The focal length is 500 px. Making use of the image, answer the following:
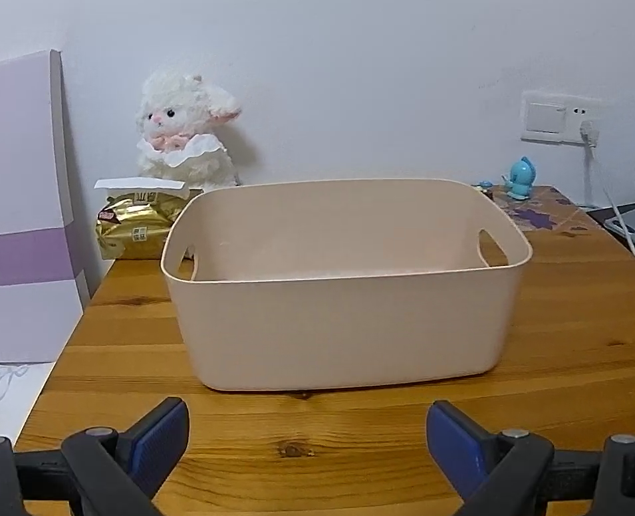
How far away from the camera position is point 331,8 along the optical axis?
0.713 m

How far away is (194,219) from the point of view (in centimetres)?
48.2

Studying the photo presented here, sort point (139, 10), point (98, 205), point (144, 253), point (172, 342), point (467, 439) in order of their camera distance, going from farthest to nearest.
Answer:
point (98, 205) → point (139, 10) → point (144, 253) → point (172, 342) → point (467, 439)

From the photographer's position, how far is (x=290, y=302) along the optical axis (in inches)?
13.68

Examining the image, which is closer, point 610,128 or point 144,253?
point 144,253

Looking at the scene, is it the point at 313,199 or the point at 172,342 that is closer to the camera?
the point at 172,342

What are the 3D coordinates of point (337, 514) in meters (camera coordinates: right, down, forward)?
(0.014, 0.171, 0.301)

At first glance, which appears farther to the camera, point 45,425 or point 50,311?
point 50,311

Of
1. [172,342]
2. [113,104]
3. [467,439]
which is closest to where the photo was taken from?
[467,439]

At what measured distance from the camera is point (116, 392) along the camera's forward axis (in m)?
0.409

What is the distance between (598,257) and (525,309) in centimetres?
20.5

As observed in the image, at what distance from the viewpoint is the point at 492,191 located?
834mm

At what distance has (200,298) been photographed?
1.136 feet

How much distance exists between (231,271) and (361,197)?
0.165 m

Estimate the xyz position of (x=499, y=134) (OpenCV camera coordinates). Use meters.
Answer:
(0.322, -0.222, 0.824)

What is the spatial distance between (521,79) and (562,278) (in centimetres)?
40.4

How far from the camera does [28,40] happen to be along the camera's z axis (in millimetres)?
679

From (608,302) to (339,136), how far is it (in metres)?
0.498

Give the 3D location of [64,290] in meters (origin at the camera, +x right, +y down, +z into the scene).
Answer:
(-0.431, 0.050, 0.767)

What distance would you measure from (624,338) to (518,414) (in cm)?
18.5

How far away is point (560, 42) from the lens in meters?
0.747

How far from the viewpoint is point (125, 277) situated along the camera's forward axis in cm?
59.4

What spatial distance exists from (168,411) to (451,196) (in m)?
0.447
